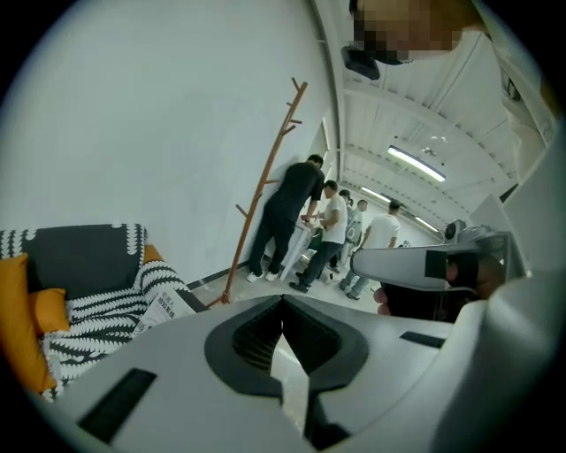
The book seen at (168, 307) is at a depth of 0.32 m.
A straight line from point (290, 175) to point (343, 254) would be 1.52 m long.
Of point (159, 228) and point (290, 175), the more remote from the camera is point (290, 175).
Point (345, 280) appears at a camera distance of 2.18 m.
